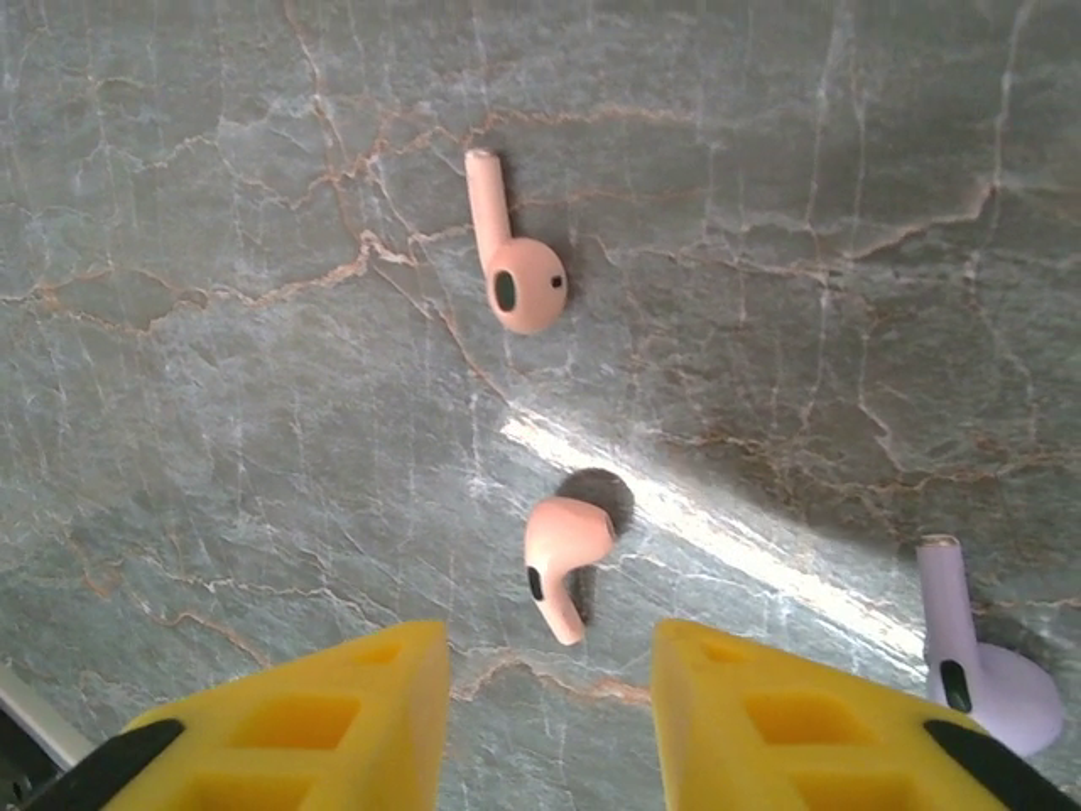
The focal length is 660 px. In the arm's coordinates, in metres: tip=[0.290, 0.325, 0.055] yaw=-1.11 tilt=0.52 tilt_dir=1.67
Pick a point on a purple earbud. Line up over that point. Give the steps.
Purple earbud: pixel (988, 678)
Spot straight below the gripper: (640, 541)
Error right in the picture ≈ 0.056 m
Error up in the picture ≈ -0.004 m
Picture right, in the arm's axes = (cos(yaw), sin(yaw)) = (cos(-1.11), sin(-1.11)) = (0.445, -0.896)
Picture up, in the arm's axes = (-sin(yaw), cos(yaw)) = (0.896, 0.445)
Move = error right × picture right + error up × picture up = 0.056 × (0.445, -0.896) + (-0.004) × (0.896, 0.445) = (0.021, -0.052) m
Target = tip + move = (0.290, 0.325) + (0.021, -0.052) = (0.311, 0.273) m
Length of the move = √(0.021² + (-0.052)²) = 0.056 m
Already lined up (within 0.02 m)? 0.056 ≥ 0.02, so no
